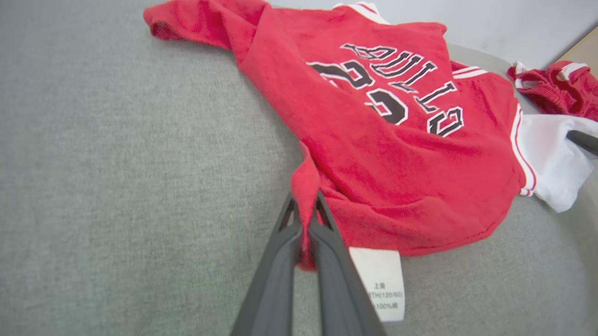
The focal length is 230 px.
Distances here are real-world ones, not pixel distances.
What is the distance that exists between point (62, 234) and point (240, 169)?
0.283ft

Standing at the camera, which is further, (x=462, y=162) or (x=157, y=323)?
(x=462, y=162)

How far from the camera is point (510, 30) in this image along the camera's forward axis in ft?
2.583

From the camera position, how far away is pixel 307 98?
0.154 m

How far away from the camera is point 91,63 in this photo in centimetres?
15.5

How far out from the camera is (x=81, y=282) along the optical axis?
0.093 m

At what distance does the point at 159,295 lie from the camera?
0.323 ft

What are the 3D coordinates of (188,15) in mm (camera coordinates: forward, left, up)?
(175, 85, 116)

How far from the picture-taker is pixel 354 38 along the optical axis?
0.844 feet

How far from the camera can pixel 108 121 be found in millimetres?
133

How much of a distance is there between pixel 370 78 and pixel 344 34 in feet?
0.247

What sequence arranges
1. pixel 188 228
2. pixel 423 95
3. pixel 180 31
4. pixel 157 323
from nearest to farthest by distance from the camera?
1. pixel 157 323
2. pixel 188 228
3. pixel 180 31
4. pixel 423 95

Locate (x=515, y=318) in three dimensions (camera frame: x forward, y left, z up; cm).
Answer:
(14.2, -14.3, -10.2)

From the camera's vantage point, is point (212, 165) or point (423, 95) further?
point (423, 95)

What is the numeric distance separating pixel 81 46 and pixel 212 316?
0.680ft

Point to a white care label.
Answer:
(380,289)

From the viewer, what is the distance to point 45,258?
0.093 m

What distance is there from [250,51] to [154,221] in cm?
12.9
